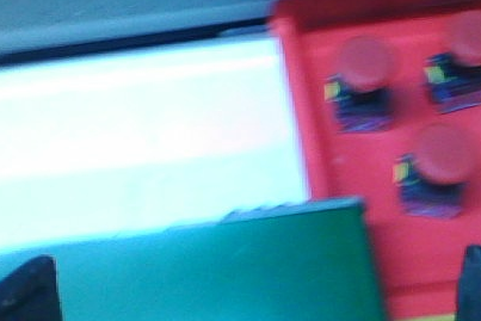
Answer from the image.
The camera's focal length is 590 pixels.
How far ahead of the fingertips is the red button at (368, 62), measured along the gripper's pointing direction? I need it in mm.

257 mm

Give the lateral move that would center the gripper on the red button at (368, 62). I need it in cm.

right: 6.4 cm

